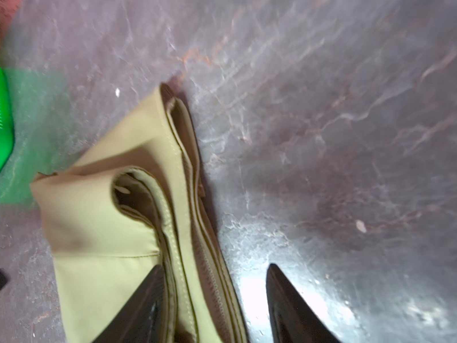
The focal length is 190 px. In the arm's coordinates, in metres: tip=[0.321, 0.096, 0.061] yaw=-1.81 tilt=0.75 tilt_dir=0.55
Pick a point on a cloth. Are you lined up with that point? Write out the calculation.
Cloth: at (104, 237)
Spot straight below the gripper: (246, 246)
Offset right in the picture ≈ -0.112 m
Offset up in the picture ≈ -0.003 m
Picture right, in the arm's axes = (cos(yaw), sin(yaw)) = (cos(-1.81), sin(-1.81)) = (-0.237, -0.972)
Picture up, in the arm's axes = (-sin(yaw), cos(yaw)) = (0.972, -0.237)
Move = offset right × picture right + offset up × picture up = -0.112 × (-0.237, -0.972) + (-0.003) × (0.972, -0.237) = (0.024, 0.110) m
New position = tip + move = (0.321, 0.096) + (0.024, 0.110) = (0.345, 0.206) m
Length of the move = √(0.024² + 0.110²) = 0.113 m
Lined up (within 0.02 m)? 0.113 ≥ 0.02, so no
